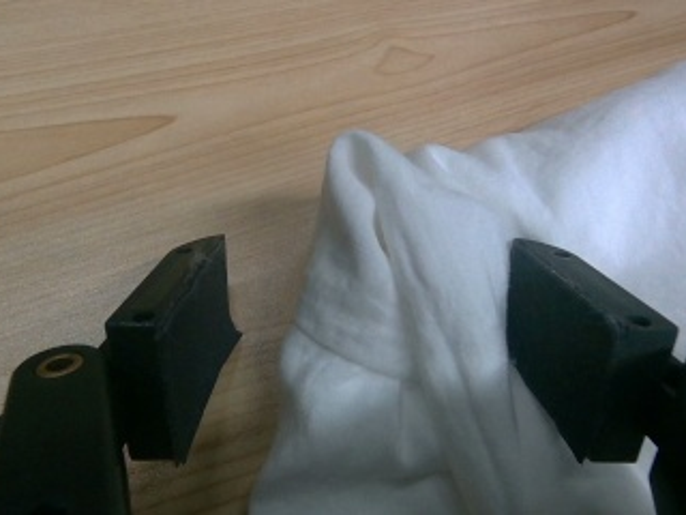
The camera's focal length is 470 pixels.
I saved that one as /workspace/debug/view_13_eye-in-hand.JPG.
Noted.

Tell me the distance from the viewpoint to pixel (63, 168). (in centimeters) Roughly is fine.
Close to 11 cm.

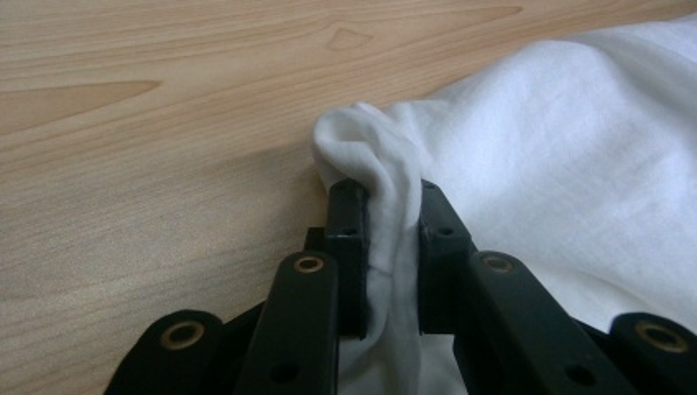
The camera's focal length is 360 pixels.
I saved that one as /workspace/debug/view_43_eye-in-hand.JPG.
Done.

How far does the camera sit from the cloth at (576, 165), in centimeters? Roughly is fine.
13 cm or so.

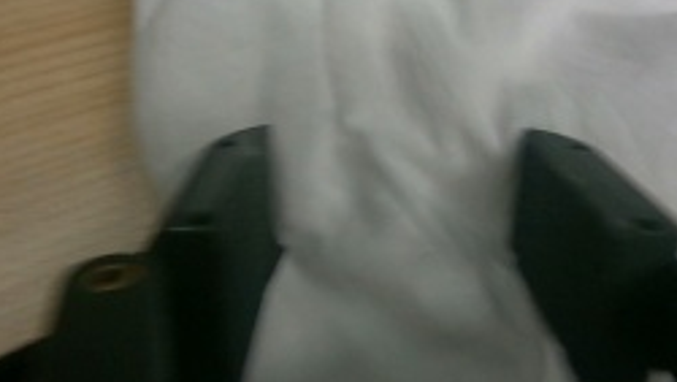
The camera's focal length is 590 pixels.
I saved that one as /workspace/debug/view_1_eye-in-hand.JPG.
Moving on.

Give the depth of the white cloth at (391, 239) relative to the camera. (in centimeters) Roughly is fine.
About 10 cm from the camera.

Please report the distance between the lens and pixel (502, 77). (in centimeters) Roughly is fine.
Maybe 11 cm.

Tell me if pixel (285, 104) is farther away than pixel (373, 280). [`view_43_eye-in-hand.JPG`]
Yes

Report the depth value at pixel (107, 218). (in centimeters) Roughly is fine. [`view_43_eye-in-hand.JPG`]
About 10 cm from the camera.

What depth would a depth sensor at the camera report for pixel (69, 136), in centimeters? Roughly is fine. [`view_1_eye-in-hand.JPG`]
Roughly 11 cm.

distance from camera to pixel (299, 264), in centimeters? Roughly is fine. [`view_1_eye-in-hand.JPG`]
10 cm or so.

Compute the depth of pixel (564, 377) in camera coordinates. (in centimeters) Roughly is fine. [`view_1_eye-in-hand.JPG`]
The depth is 9 cm.

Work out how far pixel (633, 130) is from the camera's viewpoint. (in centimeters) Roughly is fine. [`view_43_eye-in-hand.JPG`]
It's about 15 cm away.

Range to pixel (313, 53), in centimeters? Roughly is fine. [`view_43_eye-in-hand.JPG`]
I'd say 14 cm.

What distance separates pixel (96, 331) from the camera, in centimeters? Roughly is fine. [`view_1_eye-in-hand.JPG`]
About 6 cm from the camera.

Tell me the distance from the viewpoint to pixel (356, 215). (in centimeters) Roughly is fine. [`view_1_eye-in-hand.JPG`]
Depth: 10 cm.

